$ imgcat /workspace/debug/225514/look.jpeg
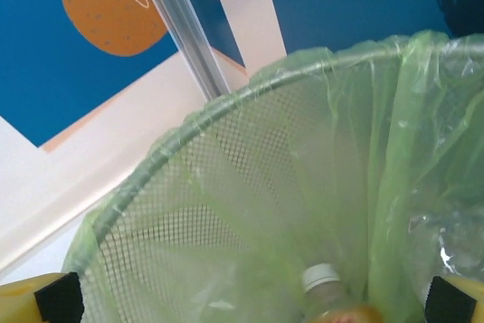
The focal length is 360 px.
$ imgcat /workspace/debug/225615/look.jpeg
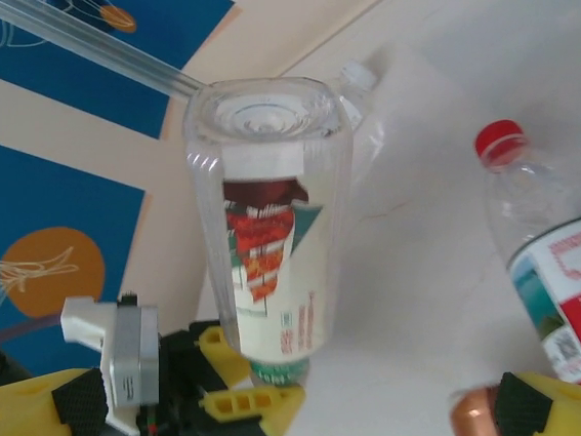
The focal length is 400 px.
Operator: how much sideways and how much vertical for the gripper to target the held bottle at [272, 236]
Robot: 1.0 centimeters left / 1.0 centimeters up
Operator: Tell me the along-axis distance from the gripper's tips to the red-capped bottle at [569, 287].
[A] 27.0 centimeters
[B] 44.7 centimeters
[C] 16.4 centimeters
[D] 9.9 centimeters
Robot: D
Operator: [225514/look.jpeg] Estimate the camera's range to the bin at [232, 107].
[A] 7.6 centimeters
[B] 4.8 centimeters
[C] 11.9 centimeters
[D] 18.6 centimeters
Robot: D
